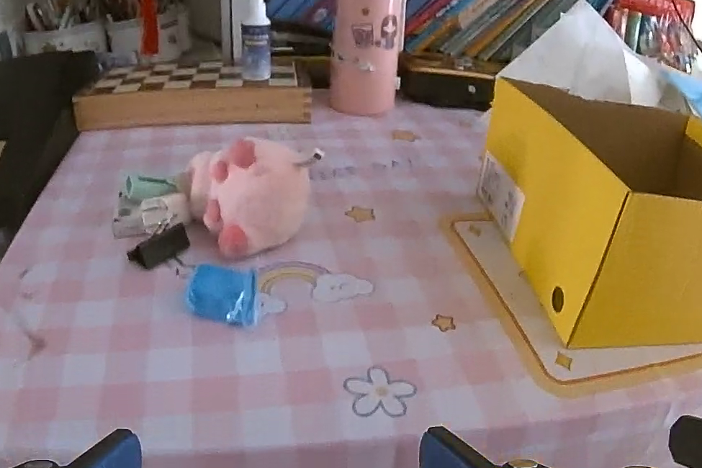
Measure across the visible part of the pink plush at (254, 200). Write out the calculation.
Real span ≈ 9.0 cm
Opposite edges: (188, 186), (307, 211)
Span in the image = √((307 − 188)² + (211 − 186)²) = 122 px
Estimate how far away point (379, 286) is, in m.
0.360
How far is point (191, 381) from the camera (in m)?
0.294
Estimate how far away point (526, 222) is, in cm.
37.1
